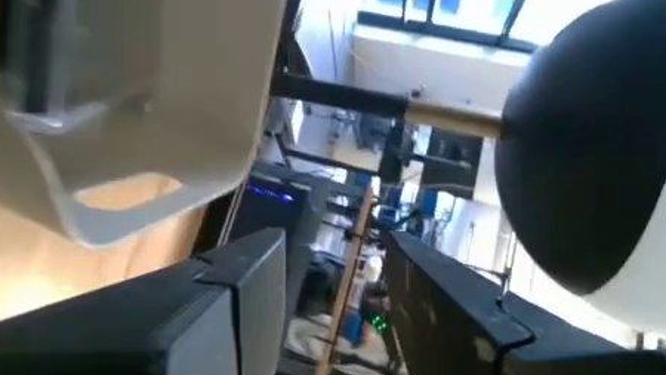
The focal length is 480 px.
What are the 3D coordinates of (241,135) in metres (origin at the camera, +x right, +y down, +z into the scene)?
(-0.043, -0.024, 0.222)

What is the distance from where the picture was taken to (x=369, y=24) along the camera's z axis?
3.665 m

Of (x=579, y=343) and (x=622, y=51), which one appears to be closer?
(x=579, y=343)

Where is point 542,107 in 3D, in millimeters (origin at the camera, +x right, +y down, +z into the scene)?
(111, -43, 265)

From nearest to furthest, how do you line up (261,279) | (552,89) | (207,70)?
(261,279)
(207,70)
(552,89)

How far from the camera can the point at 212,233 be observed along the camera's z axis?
15.60 inches

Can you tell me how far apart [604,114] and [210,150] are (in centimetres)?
18.5

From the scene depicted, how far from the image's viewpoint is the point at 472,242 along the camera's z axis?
3.246 meters

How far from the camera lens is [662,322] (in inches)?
9.70

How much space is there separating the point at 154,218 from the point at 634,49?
22.3 cm

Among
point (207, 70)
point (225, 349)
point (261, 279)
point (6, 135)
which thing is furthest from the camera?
point (207, 70)

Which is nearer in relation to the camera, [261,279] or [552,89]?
[261,279]

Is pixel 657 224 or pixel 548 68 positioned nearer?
pixel 657 224

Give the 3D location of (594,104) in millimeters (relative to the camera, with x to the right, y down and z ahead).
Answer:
(125, -40, 239)

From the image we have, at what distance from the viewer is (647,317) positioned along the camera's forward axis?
0.812 ft

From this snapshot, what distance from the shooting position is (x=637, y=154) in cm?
22.0

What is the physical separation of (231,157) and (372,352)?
3095mm

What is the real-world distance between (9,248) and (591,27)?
29.6 cm

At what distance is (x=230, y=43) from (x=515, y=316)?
0.181 metres

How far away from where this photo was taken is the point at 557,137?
255 millimetres

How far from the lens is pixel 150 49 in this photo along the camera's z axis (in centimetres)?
21.3

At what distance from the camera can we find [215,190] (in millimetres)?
189

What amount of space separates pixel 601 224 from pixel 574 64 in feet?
0.268
